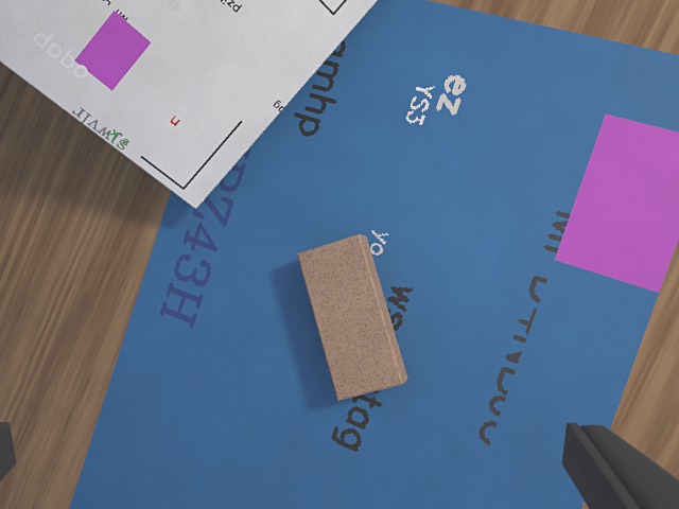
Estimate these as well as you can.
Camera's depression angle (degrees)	76
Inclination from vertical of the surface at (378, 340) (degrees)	90
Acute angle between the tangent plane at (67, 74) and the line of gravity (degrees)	54
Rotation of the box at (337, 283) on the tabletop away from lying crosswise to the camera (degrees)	74
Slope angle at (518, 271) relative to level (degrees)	0
